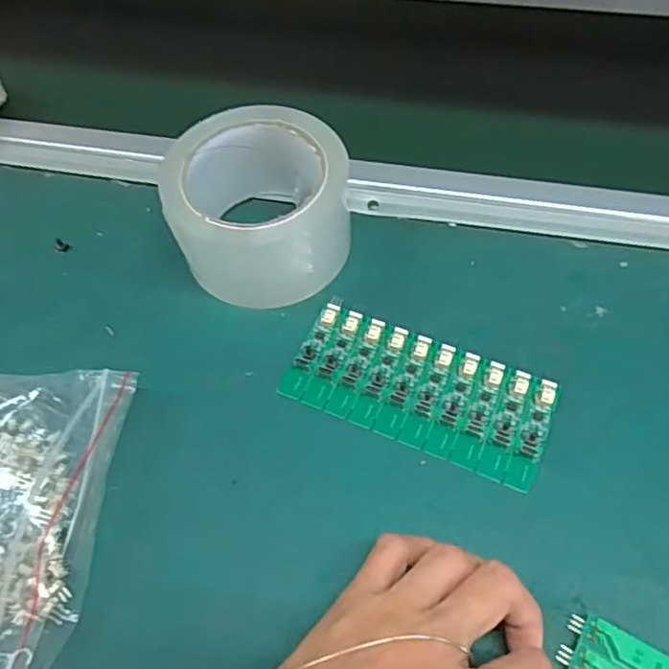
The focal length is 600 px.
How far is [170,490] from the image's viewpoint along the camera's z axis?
296 mm

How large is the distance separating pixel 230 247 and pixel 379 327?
0.095 meters

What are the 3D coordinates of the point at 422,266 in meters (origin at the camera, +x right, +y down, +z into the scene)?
(0.054, -0.042, 0.369)

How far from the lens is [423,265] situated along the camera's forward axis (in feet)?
1.211

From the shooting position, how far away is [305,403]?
323 mm

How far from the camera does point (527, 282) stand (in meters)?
0.362

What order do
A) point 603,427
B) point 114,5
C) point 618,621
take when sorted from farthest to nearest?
point 114,5 > point 603,427 > point 618,621

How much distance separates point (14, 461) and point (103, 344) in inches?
3.06

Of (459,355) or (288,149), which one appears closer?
(459,355)

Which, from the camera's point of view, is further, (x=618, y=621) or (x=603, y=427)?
(x=603, y=427)

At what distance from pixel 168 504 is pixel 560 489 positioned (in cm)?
19.2

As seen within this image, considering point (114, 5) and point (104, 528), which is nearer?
point (104, 528)

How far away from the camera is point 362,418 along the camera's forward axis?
1.041ft

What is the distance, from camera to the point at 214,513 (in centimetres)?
29.8

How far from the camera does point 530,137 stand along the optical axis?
0.547 meters

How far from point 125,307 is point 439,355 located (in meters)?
0.191

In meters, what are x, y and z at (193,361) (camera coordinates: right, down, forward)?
(-0.080, 0.016, 0.340)

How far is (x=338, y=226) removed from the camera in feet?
1.153

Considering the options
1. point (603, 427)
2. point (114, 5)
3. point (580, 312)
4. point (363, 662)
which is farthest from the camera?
point (114, 5)

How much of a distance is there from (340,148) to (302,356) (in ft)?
0.391

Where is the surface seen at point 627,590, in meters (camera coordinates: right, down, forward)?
(0.131, 0.115, 0.268)

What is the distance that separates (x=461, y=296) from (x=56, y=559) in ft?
0.835

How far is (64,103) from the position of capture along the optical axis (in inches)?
18.91
